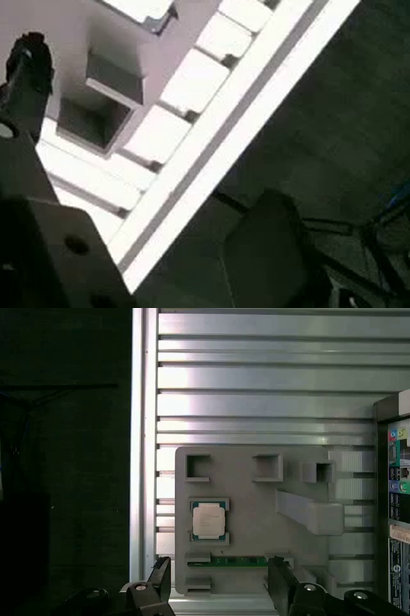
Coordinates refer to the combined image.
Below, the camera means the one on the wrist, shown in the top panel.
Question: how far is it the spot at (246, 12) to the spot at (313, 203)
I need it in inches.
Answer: Just about 43.7 inches.

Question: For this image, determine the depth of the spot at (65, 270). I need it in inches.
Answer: It's 3.2 inches away.

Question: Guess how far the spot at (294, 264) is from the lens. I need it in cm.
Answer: It's about 13.8 centimetres away.

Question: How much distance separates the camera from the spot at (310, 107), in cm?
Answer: Depth: 120.6 centimetres.

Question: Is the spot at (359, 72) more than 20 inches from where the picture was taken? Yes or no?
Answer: Yes.

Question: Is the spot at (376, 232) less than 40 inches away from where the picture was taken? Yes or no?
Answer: No.

